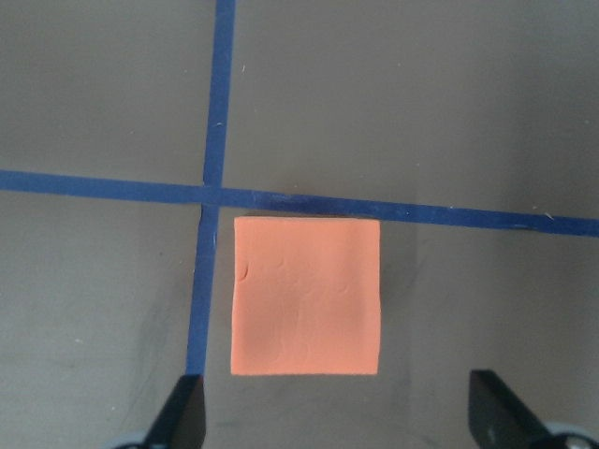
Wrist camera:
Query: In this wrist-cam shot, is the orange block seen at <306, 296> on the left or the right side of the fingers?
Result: Left.
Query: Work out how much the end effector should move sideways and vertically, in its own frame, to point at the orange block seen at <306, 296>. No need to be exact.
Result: Left: 1 cm and up: 3 cm.
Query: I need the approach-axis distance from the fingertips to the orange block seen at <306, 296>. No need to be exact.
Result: 1 cm.
